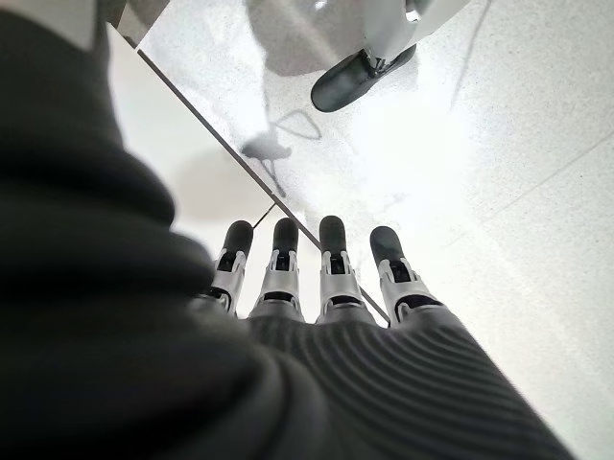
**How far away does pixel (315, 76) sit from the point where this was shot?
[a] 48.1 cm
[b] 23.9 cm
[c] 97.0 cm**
a

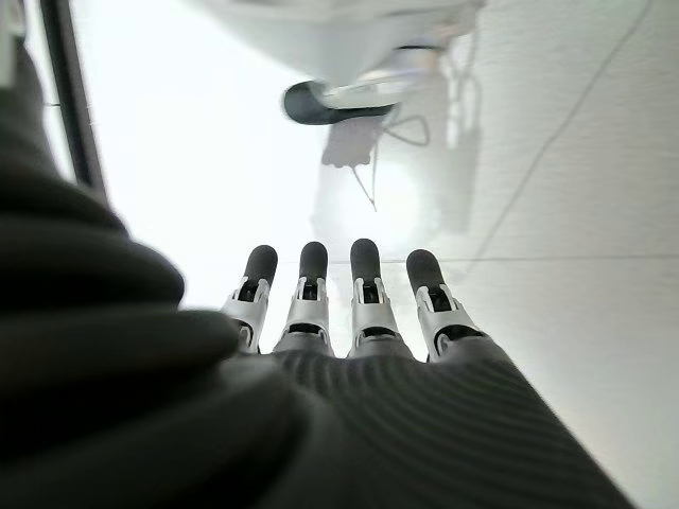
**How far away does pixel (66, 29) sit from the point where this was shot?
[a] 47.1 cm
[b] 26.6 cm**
a

